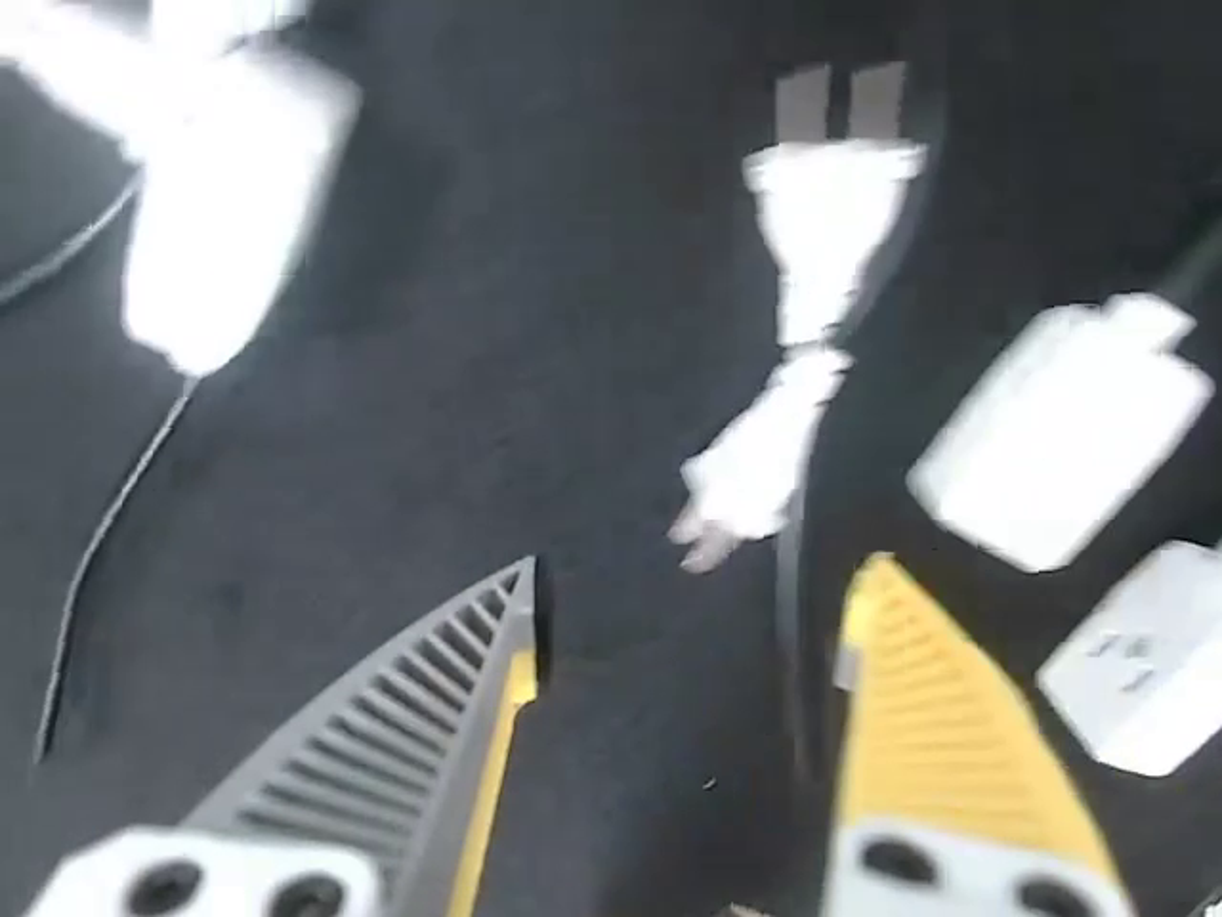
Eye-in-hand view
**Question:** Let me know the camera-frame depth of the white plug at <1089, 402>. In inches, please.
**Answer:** In this image, the depth of the white plug at <1089, 402> is roughly 6.4in.

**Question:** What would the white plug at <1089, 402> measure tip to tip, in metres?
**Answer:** From one end to the other, the white plug at <1089, 402> is roughly 0.057m.

